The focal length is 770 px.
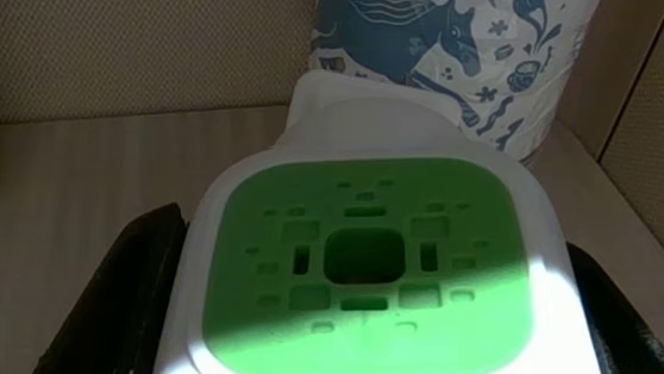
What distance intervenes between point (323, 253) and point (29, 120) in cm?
17.1

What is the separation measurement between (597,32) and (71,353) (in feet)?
0.616

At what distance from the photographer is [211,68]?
230mm

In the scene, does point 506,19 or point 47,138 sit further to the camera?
point 47,138

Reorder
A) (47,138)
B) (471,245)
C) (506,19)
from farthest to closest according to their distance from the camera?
(47,138), (506,19), (471,245)

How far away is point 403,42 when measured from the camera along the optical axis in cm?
17.6

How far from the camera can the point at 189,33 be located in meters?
0.220

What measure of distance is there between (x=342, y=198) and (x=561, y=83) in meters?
0.118

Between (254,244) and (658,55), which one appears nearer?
(254,244)

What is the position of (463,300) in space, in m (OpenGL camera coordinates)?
(0.014, -0.012, -0.082)

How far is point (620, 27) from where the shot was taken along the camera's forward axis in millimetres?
224

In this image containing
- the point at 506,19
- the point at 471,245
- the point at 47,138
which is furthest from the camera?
the point at 47,138

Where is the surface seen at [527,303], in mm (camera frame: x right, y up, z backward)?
(21, -12, -82)

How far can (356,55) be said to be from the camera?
0.612 ft

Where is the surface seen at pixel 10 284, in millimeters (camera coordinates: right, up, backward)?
(-79, -24, -182)

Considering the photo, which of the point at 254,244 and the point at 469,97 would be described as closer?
the point at 254,244

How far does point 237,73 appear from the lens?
234 millimetres

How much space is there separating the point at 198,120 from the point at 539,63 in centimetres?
10.4

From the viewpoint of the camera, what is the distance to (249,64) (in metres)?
0.233

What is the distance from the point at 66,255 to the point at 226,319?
12.5 centimetres

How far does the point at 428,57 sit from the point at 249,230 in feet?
0.321

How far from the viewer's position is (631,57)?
227 millimetres

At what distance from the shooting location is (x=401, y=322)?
80 millimetres
